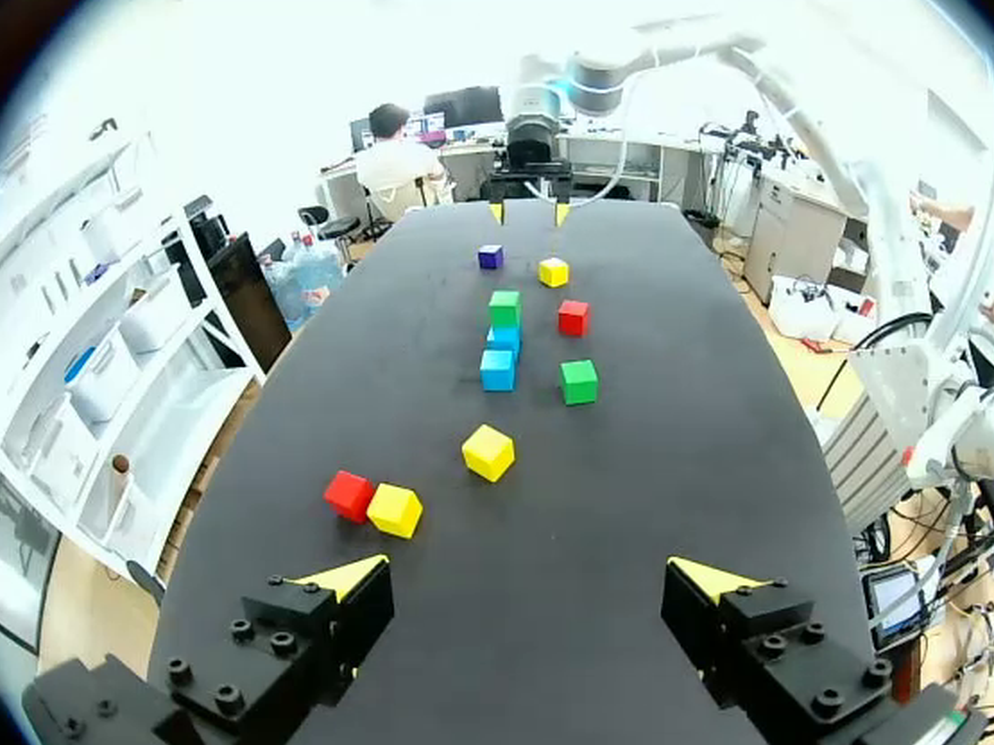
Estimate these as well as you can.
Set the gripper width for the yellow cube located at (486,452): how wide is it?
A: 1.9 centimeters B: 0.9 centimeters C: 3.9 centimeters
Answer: C: 3.9 centimeters
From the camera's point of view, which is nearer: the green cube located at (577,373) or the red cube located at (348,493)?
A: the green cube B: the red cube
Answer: B: the red cube
